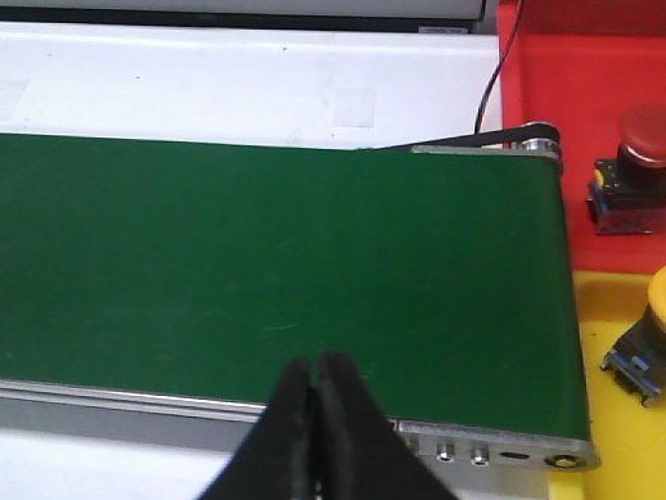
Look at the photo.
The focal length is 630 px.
Give the 3D distance separating the surface at column 359, row 55 and the surface at column 1, row 429. A rough figure will do. 36 centimeters
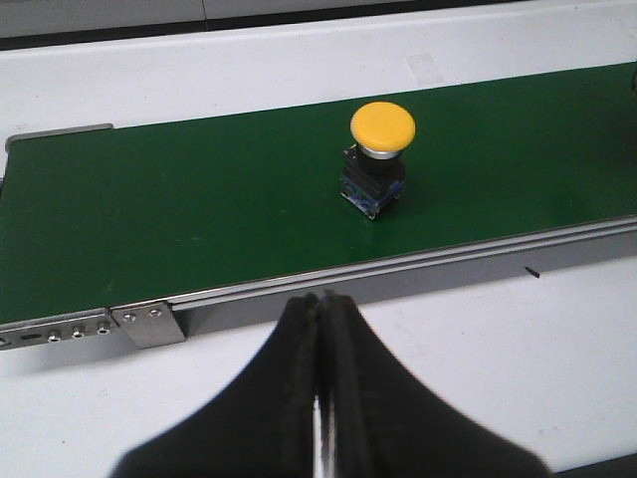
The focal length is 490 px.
Give the 3D distance separating the surface at column 465, row 104 and the surface at column 564, row 422. A rough figure will do. 25 centimeters
